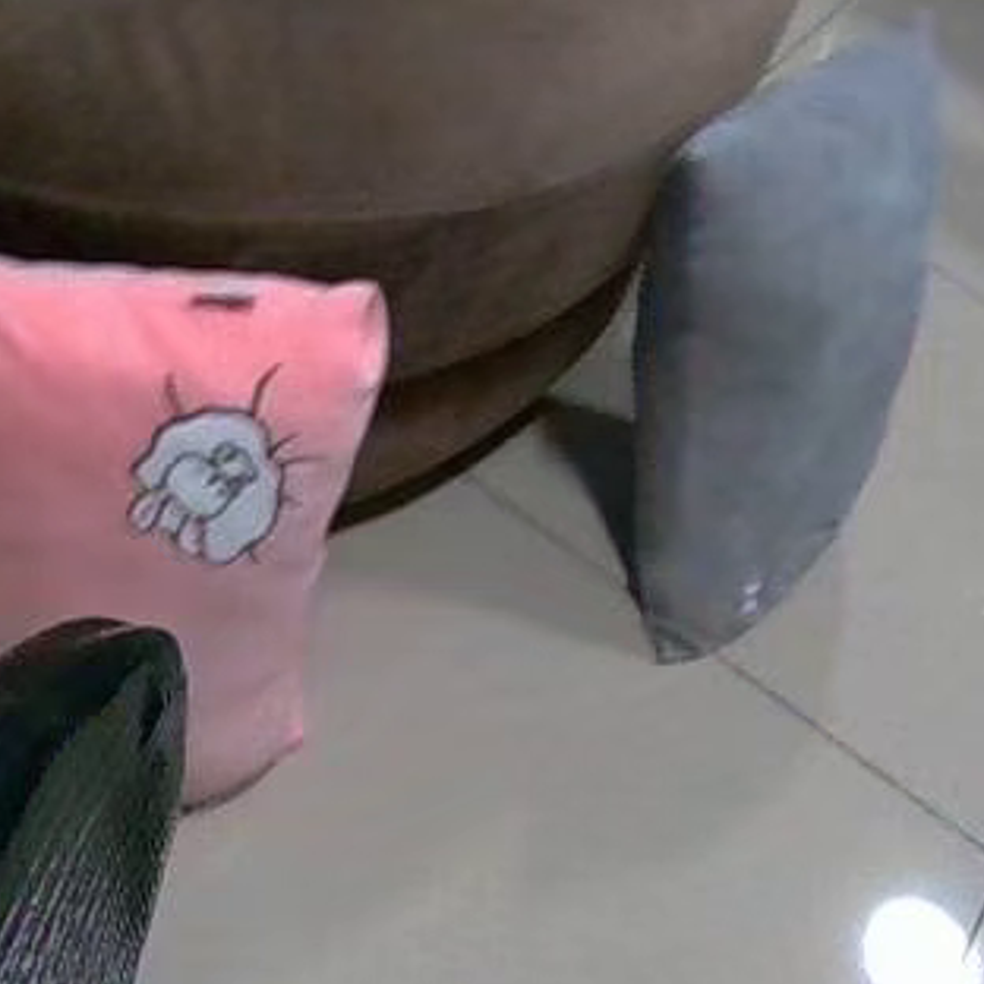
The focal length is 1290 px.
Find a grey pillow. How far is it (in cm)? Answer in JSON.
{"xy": [774, 339], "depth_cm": 75.7}
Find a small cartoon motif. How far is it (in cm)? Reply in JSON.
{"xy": [212, 477], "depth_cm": 56.9}
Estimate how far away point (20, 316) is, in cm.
53.3
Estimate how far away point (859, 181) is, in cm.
72.9
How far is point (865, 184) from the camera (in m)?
0.73
